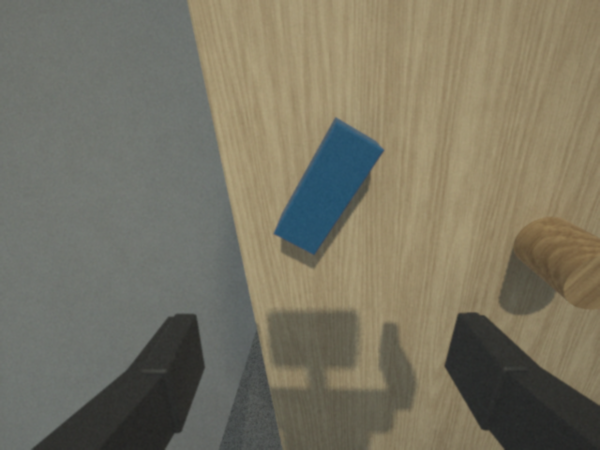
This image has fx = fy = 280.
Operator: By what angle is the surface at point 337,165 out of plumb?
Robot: 90 deg
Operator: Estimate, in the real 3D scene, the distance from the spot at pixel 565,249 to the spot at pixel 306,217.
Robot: 12.8 centimetres
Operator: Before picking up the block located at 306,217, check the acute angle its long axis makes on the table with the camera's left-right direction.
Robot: 62 deg
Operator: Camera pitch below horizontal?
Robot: 64 deg
